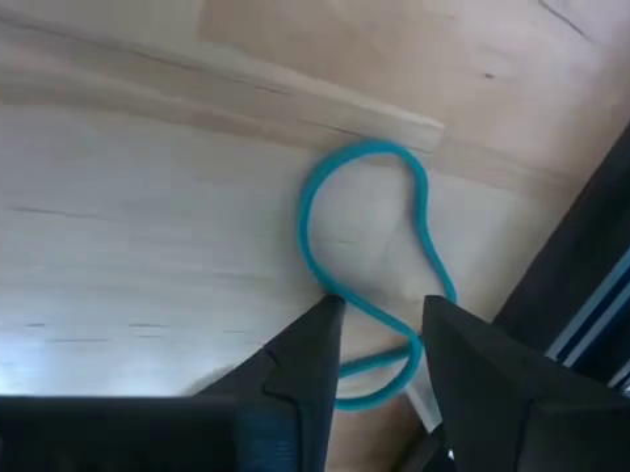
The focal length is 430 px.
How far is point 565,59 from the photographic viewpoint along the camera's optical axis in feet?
0.265

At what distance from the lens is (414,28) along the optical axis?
0.068m

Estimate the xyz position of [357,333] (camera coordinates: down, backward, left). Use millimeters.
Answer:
(25, -108, -11)

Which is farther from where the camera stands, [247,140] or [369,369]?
[369,369]

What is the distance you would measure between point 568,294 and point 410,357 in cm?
4.8

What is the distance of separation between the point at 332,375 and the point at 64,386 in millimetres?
54

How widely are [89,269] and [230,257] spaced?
2.4 centimetres

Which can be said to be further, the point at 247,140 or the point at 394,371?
the point at 394,371

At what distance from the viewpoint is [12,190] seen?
0.064m

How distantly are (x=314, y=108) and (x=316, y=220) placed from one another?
0.074 ft

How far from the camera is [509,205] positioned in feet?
0.326

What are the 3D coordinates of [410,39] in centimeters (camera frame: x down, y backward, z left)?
(-3.2, -6.9, -1.6)

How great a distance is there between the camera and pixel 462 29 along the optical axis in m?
0.071

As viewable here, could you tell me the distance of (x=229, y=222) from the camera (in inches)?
3.06

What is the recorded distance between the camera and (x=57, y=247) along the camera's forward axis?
70 mm

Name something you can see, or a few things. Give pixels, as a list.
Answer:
- teal band (365, 249)

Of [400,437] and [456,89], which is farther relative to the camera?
[400,437]

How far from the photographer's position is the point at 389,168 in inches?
3.24
